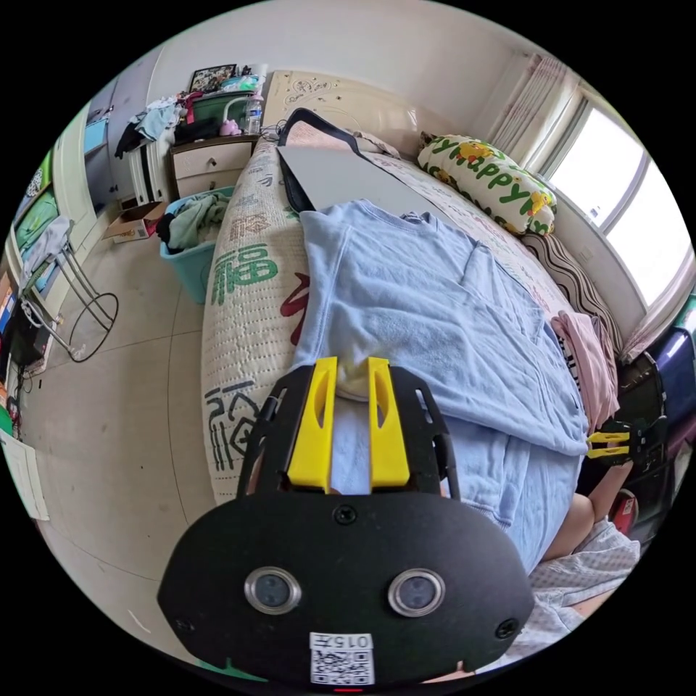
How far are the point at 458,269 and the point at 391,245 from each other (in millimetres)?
131

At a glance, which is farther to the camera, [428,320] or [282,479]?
[428,320]

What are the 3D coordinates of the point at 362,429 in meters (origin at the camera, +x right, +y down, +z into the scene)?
(0.010, 0.060, 0.157)

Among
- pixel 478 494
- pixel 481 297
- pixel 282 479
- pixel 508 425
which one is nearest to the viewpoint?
pixel 282 479

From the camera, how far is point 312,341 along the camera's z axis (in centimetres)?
18.1

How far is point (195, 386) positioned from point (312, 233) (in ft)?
2.01

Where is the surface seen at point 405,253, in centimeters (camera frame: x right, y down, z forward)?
(8.8, -15.9, 29.0)

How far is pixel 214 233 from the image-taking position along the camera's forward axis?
1.808 feet

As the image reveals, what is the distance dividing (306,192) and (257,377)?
39.7 centimetres

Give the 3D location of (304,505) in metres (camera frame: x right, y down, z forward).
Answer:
(-0.013, 0.042, 0.047)

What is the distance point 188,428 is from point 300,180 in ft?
2.49

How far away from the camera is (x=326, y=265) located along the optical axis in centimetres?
20.8

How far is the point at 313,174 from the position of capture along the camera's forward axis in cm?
42.6

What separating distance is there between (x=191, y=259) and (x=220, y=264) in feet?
1.40

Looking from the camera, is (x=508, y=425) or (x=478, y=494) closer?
(x=478, y=494)

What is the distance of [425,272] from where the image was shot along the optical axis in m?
0.26

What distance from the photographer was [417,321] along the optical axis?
0.633 ft

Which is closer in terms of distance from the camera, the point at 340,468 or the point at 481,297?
the point at 340,468

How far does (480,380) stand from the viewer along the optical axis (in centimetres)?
18.5

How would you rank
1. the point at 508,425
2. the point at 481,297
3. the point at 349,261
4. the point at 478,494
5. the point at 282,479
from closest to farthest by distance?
1. the point at 282,479
2. the point at 478,494
3. the point at 508,425
4. the point at 349,261
5. the point at 481,297

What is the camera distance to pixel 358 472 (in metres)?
0.14

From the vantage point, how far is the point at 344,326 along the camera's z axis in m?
0.19

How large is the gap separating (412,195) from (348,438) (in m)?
0.75
